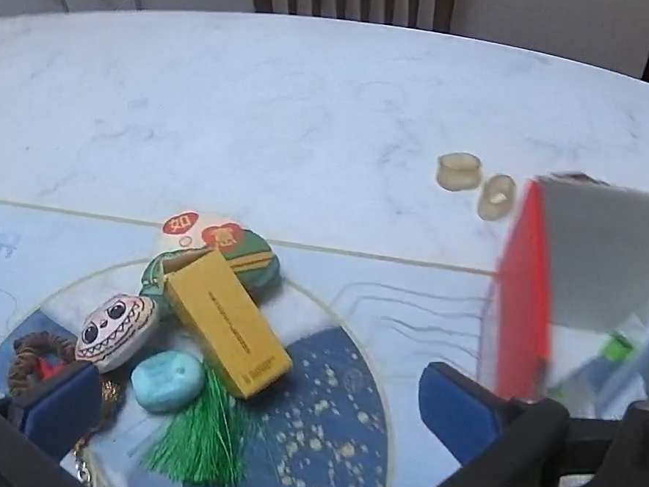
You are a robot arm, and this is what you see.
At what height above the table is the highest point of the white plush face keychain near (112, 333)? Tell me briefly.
Its top is 4.2 centimeters up.
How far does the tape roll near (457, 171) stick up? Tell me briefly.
It stands 1.6 centimeters high.
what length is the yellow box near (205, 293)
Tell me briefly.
Maybe 7.1 centimeters.
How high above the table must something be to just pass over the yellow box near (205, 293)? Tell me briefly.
It reaches 6.1 centimeters.
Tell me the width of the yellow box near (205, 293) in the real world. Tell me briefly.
3.3 centimeters wide.
